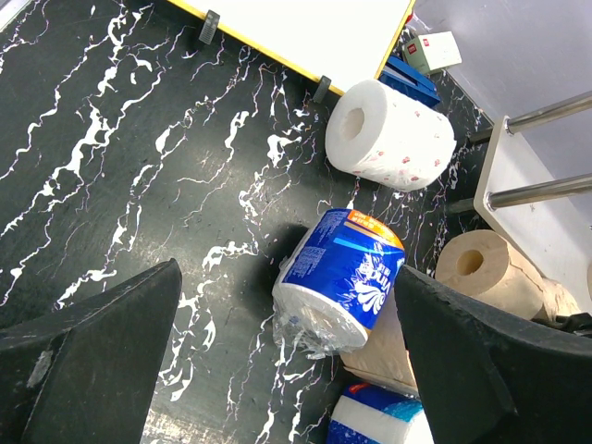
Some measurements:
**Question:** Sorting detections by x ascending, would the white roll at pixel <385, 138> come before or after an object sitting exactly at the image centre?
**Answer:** after

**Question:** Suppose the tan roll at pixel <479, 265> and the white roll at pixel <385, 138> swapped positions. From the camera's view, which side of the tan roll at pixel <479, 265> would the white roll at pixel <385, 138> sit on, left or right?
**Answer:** right

